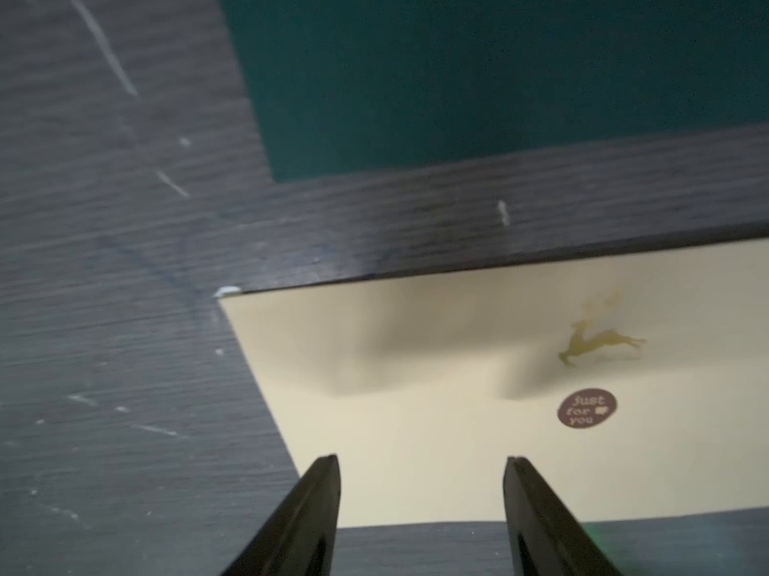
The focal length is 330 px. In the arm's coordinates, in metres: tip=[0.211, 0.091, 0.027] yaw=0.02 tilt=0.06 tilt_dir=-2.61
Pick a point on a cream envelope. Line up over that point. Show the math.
Cream envelope: at (745, 347)
Spot straight below the gripper: (437, 407)
Gap right in the image ≈ 0.093 m
Gap up in the image ≈ 0.028 m
Image right, in the arm's axes = (cos(yaw), sin(yaw)) = (cos(0.02), sin(0.02)) = (1.000, 0.020)
Image up, in the arm's axes = (-sin(yaw), cos(yaw)) = (-0.020, 1.000)
Move = gap right × image right + gap up × image up = 0.093 × (1.000, 0.020) + 0.028 × (-0.020, 1.000) = (0.092, 0.030) m
Target = tip + move = (0.211, 0.091) + (0.092, 0.030) = (0.303, 0.121) m
Distance to move = √(0.092² + 0.030²) = 0.097 m
Lined up before moving (within 0.02 m)? 0.097 ≥ 0.02, so no
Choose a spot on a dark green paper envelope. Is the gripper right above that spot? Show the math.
Dark green paper envelope: at (388, 80)
Spot straight below the gripper: (437, 407)
Gap right in the image ≈ -0.012 m
Gap up in the image ≈ 0.093 m
Image right, in the arm's axes = (cos(yaw), sin(yaw)) = (cos(0.02), sin(0.02)) = (1.000, 0.020)
Image up, in the arm's axes = (-sin(yaw), cos(yaw)) = (-0.020, 1.000)
Move = gap right × image right + gap up × image up = -0.012 × (1.000, 0.020) + 0.093 × (-0.020, 1.000) = (-0.014, 0.093) m
Target = tip + move = (0.211, 0.091) + (-0.014, 0.093) = (0.197, 0.184) m
Distance to move = √((-0.014)² + 0.093²) = 0.094 m
Lined up (within 0.02 m)? 0.094 ≥ 0.02, so no
